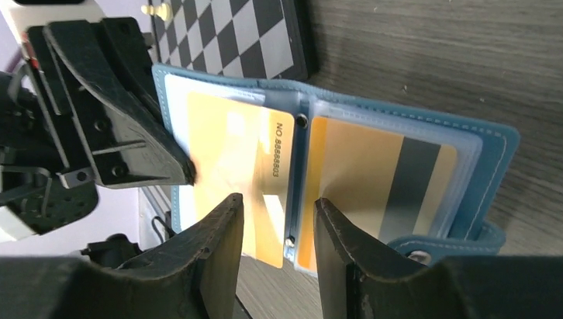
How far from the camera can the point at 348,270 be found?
0.07m

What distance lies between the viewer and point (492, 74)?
0.522 ft

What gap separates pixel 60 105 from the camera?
0.20m

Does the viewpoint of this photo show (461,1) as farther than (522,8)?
Yes

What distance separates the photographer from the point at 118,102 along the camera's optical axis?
18.3 cm

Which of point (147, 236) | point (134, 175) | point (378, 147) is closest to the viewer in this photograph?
point (378, 147)

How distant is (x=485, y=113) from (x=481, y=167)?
0.07 metres

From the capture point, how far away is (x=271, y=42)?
26.5cm

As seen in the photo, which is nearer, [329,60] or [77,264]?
[77,264]

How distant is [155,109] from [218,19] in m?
0.18

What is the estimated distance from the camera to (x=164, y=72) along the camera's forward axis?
0.15 m

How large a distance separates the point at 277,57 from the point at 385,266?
8.59 inches

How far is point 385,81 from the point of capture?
20.9cm

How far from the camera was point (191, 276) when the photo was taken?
6.5cm

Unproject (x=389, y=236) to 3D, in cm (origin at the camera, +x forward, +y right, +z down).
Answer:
(13.8, 4.5, 3.2)

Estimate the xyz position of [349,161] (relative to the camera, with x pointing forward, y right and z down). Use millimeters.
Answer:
(134, 27, 1)

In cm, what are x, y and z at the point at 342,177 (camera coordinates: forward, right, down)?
(13.8, 2.5, 0.7)

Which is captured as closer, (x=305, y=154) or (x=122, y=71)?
(x=305, y=154)

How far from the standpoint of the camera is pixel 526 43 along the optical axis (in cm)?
14.7

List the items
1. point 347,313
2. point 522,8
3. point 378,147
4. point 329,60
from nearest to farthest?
point 347,313 → point 378,147 → point 522,8 → point 329,60

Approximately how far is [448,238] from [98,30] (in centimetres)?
22.1

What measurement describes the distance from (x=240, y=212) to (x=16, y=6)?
7.55 inches
